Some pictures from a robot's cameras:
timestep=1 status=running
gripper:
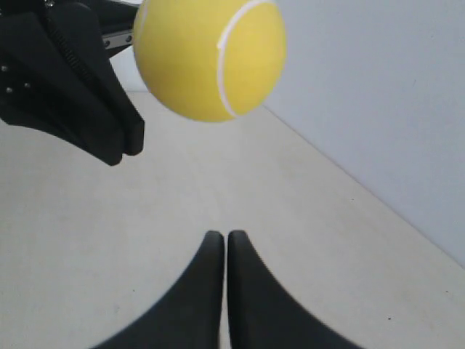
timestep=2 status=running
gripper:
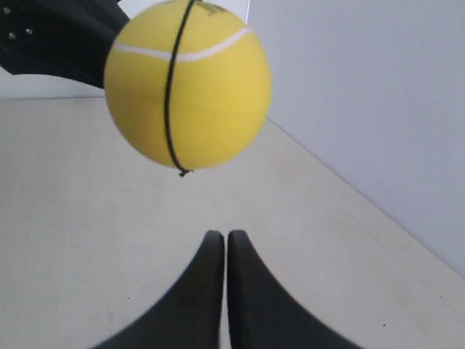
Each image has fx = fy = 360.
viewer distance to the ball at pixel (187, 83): 10.8 centimeters
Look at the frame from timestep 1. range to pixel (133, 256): 37.0 centimeters
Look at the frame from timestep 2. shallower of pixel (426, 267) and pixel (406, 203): Pixel (426, 267)
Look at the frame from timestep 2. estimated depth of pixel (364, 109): 52.7 centimeters
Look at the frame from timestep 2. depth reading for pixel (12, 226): 40.1 centimeters
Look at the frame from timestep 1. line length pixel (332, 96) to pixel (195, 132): 24.8 centimeters
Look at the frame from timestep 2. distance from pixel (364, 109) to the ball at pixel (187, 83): 47.1 centimeters
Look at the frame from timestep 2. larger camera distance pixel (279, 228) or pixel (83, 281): Pixel (279, 228)
